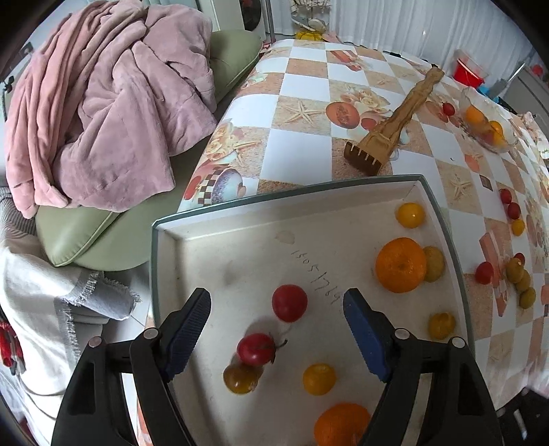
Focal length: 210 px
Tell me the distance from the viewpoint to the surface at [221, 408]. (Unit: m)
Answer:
0.110 m
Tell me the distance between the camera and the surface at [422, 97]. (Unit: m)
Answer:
0.213 m
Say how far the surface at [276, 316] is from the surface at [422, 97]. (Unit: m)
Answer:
0.350 m
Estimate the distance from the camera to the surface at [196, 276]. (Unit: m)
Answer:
0.145 m
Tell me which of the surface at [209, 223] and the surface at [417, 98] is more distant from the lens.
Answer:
the surface at [417, 98]
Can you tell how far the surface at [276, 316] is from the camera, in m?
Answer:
0.134 m
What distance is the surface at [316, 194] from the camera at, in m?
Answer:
0.136 m
